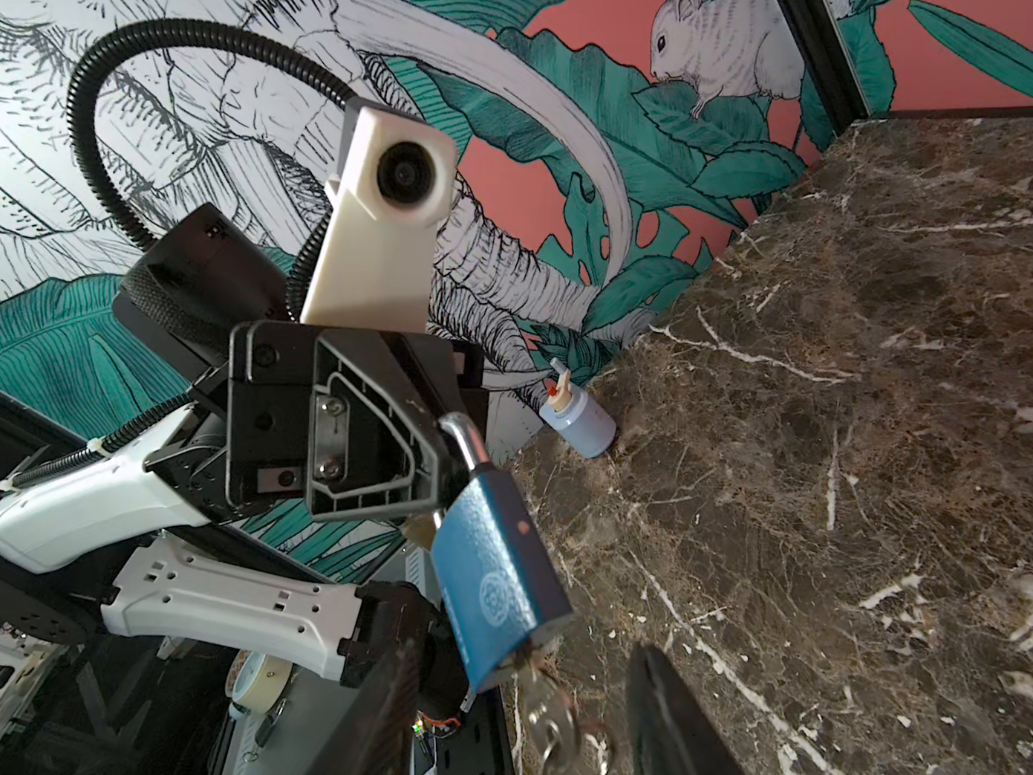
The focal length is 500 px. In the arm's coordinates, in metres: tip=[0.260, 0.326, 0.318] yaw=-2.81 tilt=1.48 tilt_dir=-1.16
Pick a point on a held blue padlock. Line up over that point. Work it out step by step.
Held blue padlock: pixel (496, 580)
Spot straight below the gripper: below the image
Gap right in the image ≈ -0.002 m
Gap up in the image ≈ 0.019 m
Image right, in the arm's axes = (cos(yaw), sin(yaw)) = (cos(-2.81), sin(-2.81)) = (-0.946, -0.326)
Image up, in the arm's axes = (-sin(yaw), cos(yaw)) = (0.326, -0.946)
Move = gap right · image right + gap up · image up = -0.002 · (-0.946, -0.326) + 0.019 · (0.326, -0.946) = (0.008, -0.017) m
New position = tip + move = (0.260, 0.326) + (0.008, -0.017) = (0.268, 0.309) m
Distance to move = √(0.008² + (-0.017)²) = 0.019 m
Lined up to begin with (within 0.02 m)? 0.019 < 0.02, so yes
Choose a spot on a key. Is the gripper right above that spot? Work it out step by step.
Key: pixel (539, 698)
Spot straight below the gripper: below the image
Gap right in the image ≈ -0.221 m
Gap up in the image ≈ 0.183 m
Image right, in the arm's axes = (cos(yaw), sin(yaw)) = (cos(-2.81), sin(-2.81)) = (-0.946, -0.326)
Image up, in the arm's axes = (-sin(yaw), cos(yaw)) = (0.326, -0.946)
Move = gap right · image right + gap up · image up = -0.221 · (-0.946, -0.326) + 0.183 · (0.326, -0.946) = (0.269, -0.101) m
New position = tip + move = (0.260, 0.326) + (0.269, -0.101) = (0.529, 0.225) m
Distance to move = √(0.269² + (-0.101)²) = 0.287 m
Lined up (within 0.02 m)? 0.287 ≥ 0.02, so no
